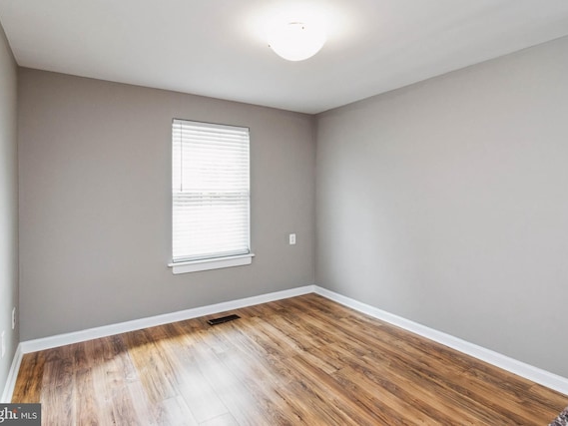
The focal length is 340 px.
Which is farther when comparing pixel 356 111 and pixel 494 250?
pixel 356 111

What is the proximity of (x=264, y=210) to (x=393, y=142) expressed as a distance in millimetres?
1688

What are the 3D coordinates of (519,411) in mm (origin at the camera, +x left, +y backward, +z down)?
(-1453, -2063, 1224)

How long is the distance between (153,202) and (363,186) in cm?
226

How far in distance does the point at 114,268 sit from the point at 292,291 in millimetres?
2138

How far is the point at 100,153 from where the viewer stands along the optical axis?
3182 millimetres

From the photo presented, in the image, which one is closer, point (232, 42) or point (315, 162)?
point (232, 42)

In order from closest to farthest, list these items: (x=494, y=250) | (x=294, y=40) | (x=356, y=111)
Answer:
(x=294, y=40) < (x=494, y=250) < (x=356, y=111)

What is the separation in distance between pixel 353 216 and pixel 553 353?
2.16 metres

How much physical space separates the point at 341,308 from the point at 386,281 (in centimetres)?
70

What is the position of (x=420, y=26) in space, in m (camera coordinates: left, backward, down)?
(-0.88, -2.16, -1.20)

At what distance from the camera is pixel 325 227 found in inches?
173

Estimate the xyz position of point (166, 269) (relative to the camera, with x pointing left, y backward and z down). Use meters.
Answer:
(1.21, -3.54, 0.59)

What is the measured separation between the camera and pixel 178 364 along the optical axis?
270cm

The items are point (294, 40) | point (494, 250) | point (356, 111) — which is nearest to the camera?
point (294, 40)

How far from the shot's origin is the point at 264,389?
236 centimetres

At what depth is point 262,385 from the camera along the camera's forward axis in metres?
2.40

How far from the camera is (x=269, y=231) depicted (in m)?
4.22

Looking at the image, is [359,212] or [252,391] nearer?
[252,391]

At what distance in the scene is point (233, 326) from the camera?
345cm

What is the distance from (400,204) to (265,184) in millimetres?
1621

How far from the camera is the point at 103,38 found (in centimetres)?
234

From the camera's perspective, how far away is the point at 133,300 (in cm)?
338
